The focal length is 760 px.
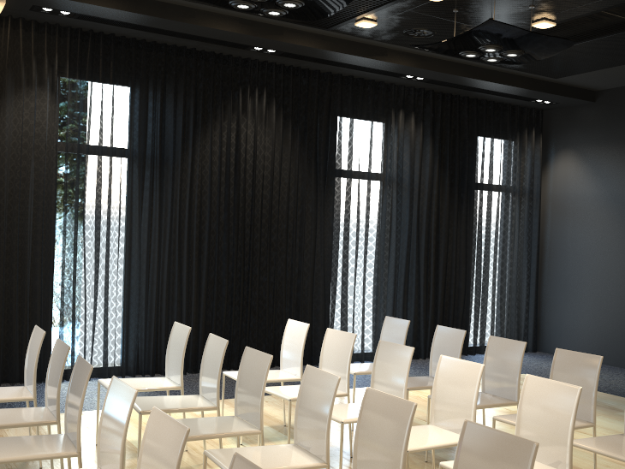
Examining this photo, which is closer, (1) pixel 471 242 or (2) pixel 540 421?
(2) pixel 540 421

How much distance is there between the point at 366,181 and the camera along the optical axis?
30.4ft

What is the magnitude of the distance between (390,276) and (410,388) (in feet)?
13.4

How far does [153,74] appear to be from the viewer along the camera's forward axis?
793cm

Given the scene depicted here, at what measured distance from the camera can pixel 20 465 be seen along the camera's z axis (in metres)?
4.95

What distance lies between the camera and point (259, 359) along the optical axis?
4327mm

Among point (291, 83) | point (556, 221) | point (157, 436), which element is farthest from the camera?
point (556, 221)

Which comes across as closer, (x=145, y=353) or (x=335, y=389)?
(x=335, y=389)

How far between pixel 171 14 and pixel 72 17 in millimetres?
951

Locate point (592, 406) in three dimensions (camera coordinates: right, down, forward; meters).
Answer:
(1.73, 1.06, 4.56)

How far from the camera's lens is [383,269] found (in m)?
9.36

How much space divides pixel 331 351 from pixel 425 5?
3.36 metres

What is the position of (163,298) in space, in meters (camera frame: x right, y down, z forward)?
(-1.56, 0.67, 8.02)

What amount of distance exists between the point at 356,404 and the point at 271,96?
4.65m

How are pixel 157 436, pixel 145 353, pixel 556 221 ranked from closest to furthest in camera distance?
pixel 157 436, pixel 145 353, pixel 556 221

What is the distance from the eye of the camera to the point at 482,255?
1024 cm

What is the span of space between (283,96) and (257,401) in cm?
508

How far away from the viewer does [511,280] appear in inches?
409

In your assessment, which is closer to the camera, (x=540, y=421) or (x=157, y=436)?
(x=157, y=436)

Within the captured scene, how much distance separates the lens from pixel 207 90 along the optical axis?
8290 mm

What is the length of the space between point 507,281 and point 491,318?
59 centimetres

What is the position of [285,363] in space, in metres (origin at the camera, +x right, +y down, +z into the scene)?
(-0.21, 1.02, 6.02)

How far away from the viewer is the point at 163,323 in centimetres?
801
